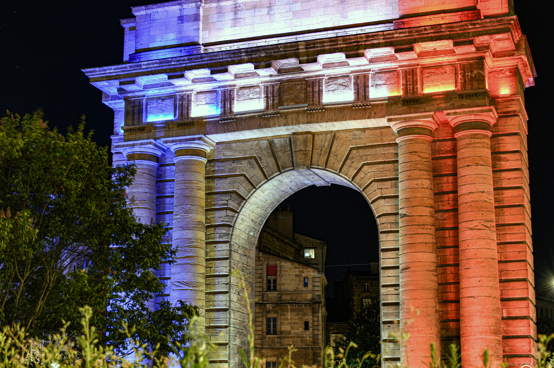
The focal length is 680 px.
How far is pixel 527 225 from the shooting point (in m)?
23.7

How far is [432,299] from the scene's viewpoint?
72.7 ft

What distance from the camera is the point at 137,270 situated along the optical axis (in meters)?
19.4

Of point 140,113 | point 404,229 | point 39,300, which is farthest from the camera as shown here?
point 140,113

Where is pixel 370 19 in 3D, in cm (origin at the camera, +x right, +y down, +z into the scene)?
(356, -624, 2562)

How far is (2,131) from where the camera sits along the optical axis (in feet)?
53.8

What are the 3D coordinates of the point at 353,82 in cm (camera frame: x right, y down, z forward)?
(280, -374, 2488)

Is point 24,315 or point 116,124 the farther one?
point 116,124

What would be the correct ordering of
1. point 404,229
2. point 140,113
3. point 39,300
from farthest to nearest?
point 140,113 → point 404,229 → point 39,300

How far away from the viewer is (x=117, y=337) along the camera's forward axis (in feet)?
58.6

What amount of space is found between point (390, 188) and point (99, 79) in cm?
1244

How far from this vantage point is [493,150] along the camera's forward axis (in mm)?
24078

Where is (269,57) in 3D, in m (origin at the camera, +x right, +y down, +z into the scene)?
(-0.28, -4.65, 24.81)

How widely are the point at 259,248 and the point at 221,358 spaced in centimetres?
3676

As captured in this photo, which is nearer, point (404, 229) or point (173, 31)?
point (404, 229)

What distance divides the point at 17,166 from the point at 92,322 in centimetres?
440

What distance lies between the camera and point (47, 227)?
698 inches

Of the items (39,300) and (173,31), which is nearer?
(39,300)

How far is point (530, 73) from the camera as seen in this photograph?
25.7m

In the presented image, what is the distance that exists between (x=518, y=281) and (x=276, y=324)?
38.9 meters

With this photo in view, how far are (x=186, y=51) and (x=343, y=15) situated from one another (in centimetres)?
645

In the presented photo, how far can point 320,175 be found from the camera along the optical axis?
1062 inches

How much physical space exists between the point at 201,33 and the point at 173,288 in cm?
1045
